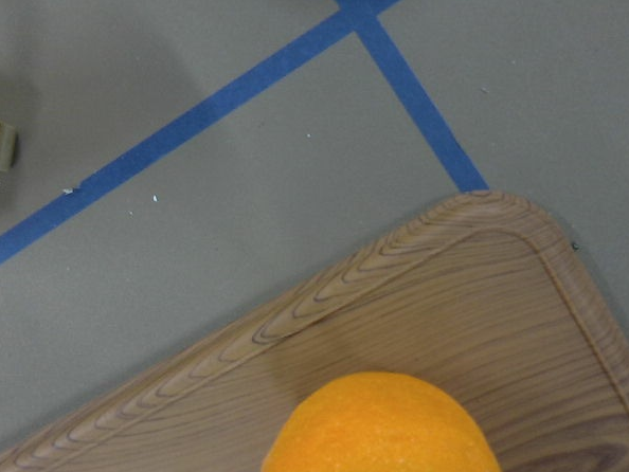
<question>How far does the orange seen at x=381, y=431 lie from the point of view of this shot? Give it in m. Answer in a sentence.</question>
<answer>Measured from the camera, the orange seen at x=381, y=431 is 0.135 metres away.</answer>
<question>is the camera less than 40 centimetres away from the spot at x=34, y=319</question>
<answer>Yep</answer>
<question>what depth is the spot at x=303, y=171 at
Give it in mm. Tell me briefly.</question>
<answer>The depth of the spot at x=303, y=171 is 193 millimetres.</answer>
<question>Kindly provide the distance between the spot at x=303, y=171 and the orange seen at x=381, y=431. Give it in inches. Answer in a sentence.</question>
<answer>Taking depth into account, the spot at x=303, y=171 and the orange seen at x=381, y=431 are 4.0 inches apart.</answer>
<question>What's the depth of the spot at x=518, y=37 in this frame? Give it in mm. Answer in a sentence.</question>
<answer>In this image, the depth of the spot at x=518, y=37 is roughly 187 millimetres.</answer>
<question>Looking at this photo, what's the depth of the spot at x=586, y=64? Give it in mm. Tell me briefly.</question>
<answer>The spot at x=586, y=64 is at a depth of 185 millimetres.</answer>
